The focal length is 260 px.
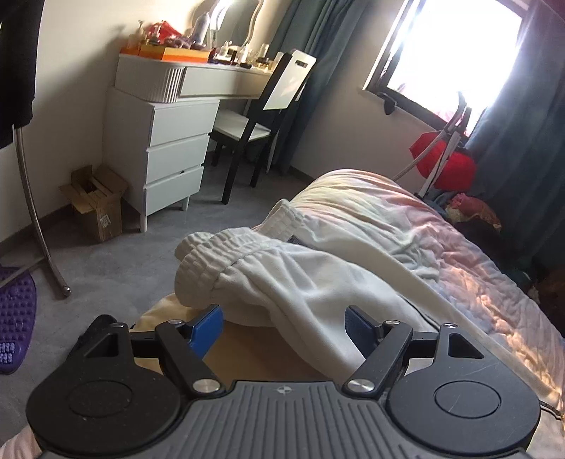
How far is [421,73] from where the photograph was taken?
144.8cm

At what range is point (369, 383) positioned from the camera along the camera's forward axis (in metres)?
0.06

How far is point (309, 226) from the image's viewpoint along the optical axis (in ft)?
1.37

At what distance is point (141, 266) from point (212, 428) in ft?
3.81

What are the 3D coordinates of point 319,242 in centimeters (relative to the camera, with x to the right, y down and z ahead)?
(5.1, -0.4, 40.4)

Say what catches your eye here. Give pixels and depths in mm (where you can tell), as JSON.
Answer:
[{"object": "metal rack leg", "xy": [33, 212]}, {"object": "chair", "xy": [268, 116]}, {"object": "white dresser", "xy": [170, 141], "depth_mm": 955}, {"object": "white ribbed zip-up garment", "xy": [304, 282], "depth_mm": 254}, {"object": "bed", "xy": [441, 226], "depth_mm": 701}, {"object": "cardboard box", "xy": [95, 205], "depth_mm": 882}]

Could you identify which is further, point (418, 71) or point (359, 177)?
point (418, 71)

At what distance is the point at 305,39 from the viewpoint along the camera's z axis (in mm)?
1497

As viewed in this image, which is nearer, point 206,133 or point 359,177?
point 359,177

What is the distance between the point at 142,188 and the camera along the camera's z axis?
3.277 feet

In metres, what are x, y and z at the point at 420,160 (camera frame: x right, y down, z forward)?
(0.732, -0.463, 1.239)

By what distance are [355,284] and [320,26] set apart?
6.493ft

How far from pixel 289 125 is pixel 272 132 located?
365mm

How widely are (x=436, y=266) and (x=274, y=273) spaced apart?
49.0cm

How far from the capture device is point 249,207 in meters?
1.63

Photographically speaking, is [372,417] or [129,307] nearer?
[372,417]

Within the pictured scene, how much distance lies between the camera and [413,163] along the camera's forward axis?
126.2cm

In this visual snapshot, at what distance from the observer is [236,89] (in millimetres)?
1092
